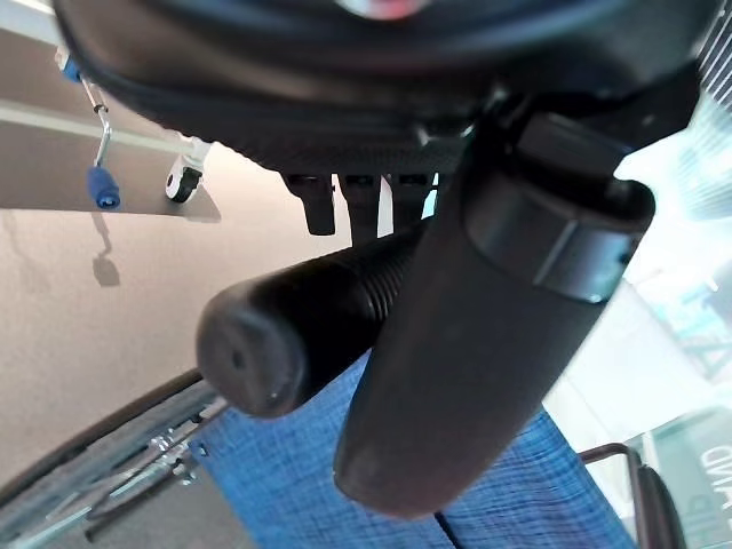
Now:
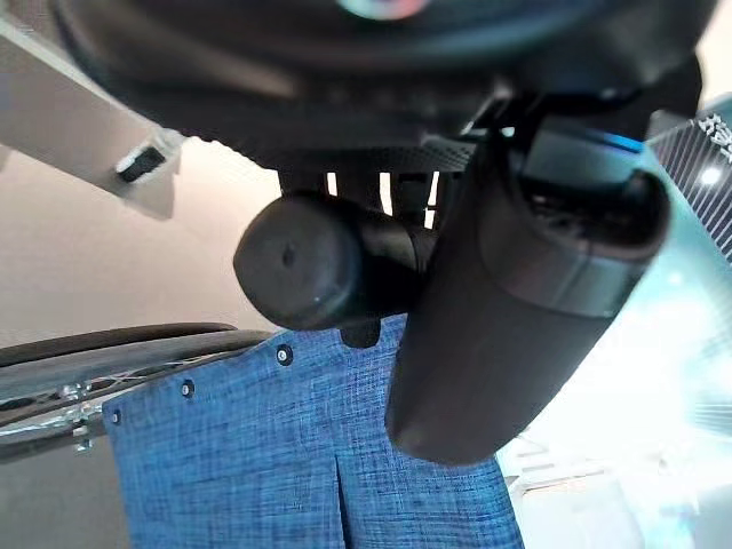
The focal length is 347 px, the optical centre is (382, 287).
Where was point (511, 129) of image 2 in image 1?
on the gripper
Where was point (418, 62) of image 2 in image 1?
on the gripper
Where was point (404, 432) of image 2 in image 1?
on the gripper
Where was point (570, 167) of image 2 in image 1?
on the gripper
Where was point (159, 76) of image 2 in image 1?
on the gripper
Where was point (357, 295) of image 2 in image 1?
on the gripper
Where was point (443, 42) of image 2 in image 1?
on the gripper
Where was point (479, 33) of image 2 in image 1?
on the gripper
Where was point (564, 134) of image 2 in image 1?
on the gripper
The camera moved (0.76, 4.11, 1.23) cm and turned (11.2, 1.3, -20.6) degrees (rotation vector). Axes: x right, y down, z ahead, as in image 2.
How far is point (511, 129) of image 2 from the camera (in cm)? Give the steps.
Same point in image 1: it moves with the camera, so can't triangulate
Depth by eye ≈ 5.7 cm
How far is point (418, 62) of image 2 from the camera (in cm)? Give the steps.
Same point in image 1: it moves with the camera, so can't triangulate
Depth by eye ≈ 4.8 cm
